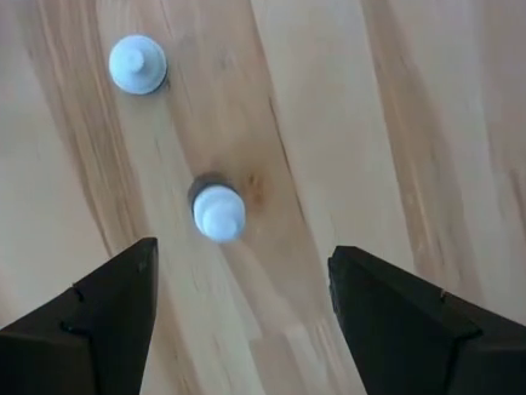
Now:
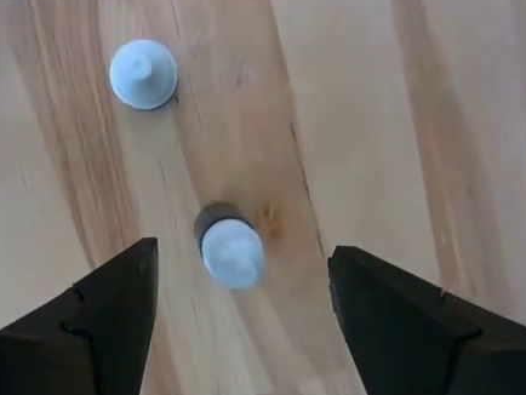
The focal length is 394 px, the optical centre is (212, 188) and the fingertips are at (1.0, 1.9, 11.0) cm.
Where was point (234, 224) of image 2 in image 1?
[220, 191]
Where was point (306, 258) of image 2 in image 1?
[287, 219]
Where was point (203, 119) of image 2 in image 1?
[191, 100]
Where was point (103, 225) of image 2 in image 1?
[110, 198]
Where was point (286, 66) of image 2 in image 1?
[264, 51]
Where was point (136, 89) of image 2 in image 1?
[131, 78]
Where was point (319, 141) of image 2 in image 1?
[296, 116]
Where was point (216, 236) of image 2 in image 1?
[205, 201]
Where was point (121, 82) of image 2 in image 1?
[119, 73]
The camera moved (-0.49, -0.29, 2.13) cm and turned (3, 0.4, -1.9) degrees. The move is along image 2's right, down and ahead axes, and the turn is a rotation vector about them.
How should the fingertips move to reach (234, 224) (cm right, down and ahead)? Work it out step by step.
Same point in image 1: (220, 191)
Lens distortion: small
Without the rotation = (220, 191) rotated by (-3, -0.4, 1.9) degrees = (217, 212)
Parallax in x = 217 - 234 = -17 px
Pixels from centre = 217 - 212 = 5 px
Depth = (focal length · move right - pixels from centre · move ahead) / parallax = (394 · (-0.49) - 5 · 2.13) / (-17) = (-193.06 - 10.65) / (-17) = -203.71 / (-17) = 12.0 cm
Right of the camera = (x - centre x) · depth / focal length = (234 - 212) · 12.0 / 394 = 0.7 cm
Down from the camera = (y - centre y) · depth / focal length = (224 - 188) · 12.0 / 394 = 1.1 cm
From the fingertips = (right, down, depth) - fingertips = (0.7, 1.1, 12.0) - (1.0, 1.9, 11.0) = (-0.3, -0.8, 1.0) cm
Between the fingers? maybe
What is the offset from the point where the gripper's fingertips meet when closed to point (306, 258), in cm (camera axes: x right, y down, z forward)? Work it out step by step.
Same point in image 1: (287, 219)
Lens distortion: small
Without the rotation = (287, 219) rotated by (-3, -0.4, 1.9) degrees = (283, 242)
Parallax in x = 283 - 306 = -23 px
Pixels from centre = 283 - 212 = 71 px
Depth = (focal length · move right - pixels from centre · move ahead) / parallax = (394 · (-0.49) - 71 · 2.13) / (-23) = (-193.06 - 151.23) / (-23) = -344.29 / (-23) = 15.0 cm
Right of the camera = (x - centre x) · depth / focal length = (306 - 212) · 15.0 / 394 = 3.6 cm
Down from the camera = (y - centre y) · depth / focal length = (258 - 188) · 15.0 / 394 = 2.7 cm
From the fingertips = (right, down, depth) - fingertips = (3.6, 2.7, 15.0) - (1.0, 1.9, 11.0) = (2.6, 0.8, 4.0) cm
Between the fingers? no
